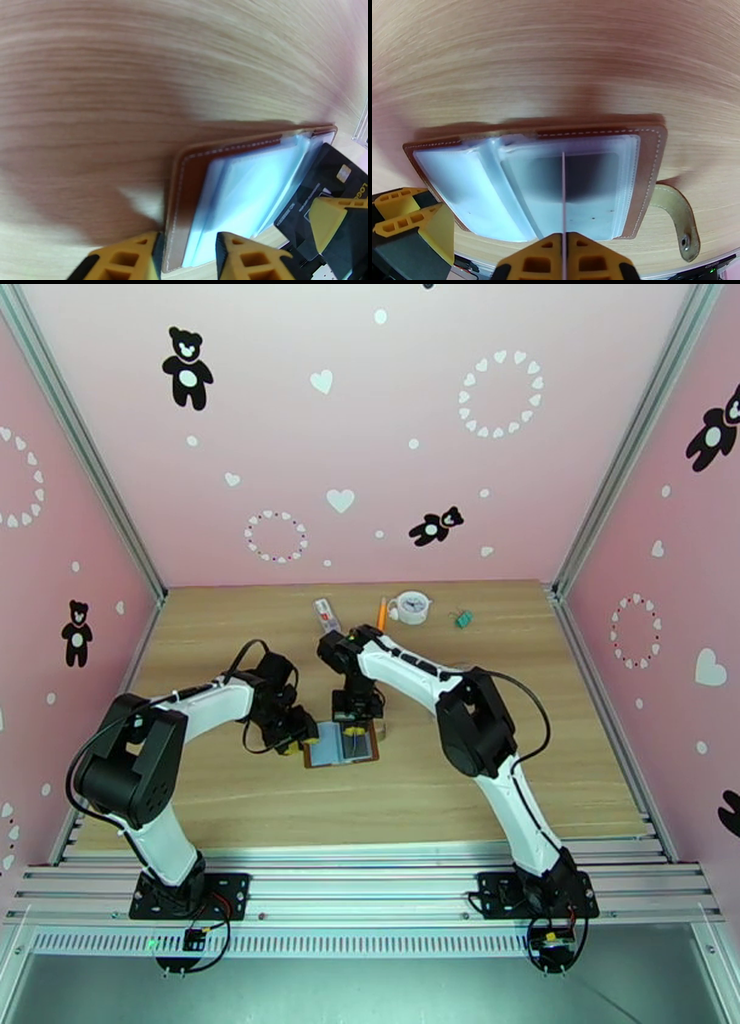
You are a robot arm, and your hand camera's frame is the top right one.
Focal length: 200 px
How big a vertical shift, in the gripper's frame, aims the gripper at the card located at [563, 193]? The up/down move of the end effector in its own frame that lines it up with the card located at [563, 193] is 0.020 metres up.
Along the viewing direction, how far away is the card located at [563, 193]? The camera sees the card located at [563, 193] at a depth of 0.094 metres.
